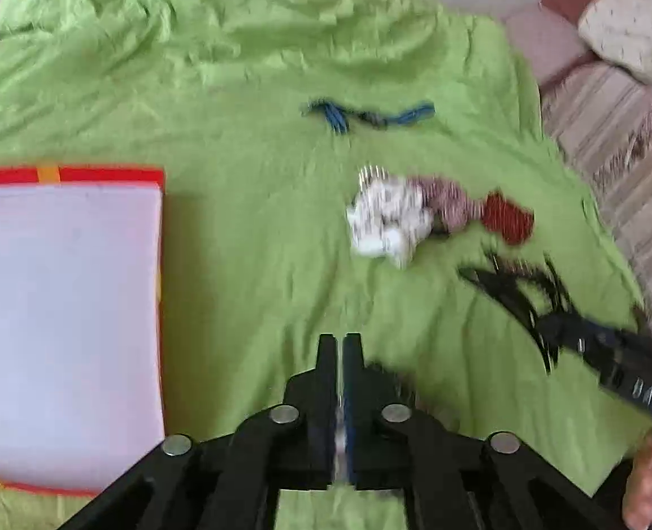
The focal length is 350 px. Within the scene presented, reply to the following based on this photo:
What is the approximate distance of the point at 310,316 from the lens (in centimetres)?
27.8

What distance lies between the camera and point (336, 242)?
0.33 metres

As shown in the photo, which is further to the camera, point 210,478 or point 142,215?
point 142,215

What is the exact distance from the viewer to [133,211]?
275 millimetres

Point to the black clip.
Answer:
(513, 292)

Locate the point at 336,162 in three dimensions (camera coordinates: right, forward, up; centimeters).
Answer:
(1.2, 40.8, 12.4)

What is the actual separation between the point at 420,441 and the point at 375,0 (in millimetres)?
663

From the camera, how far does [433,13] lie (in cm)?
53.3

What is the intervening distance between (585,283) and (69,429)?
624 millimetres

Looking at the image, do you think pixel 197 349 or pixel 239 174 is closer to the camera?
pixel 197 349

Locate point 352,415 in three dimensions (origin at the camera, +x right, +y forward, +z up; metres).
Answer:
(0.006, 0.080, -0.037)

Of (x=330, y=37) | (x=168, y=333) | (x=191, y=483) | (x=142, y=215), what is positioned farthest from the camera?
(x=330, y=37)

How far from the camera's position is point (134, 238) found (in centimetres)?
26.1

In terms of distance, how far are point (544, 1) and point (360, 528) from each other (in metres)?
1.24

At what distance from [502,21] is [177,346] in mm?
1105

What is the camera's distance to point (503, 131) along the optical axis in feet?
1.78

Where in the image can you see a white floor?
[33, 317]

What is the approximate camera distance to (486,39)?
1.743 feet

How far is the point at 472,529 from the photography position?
41mm
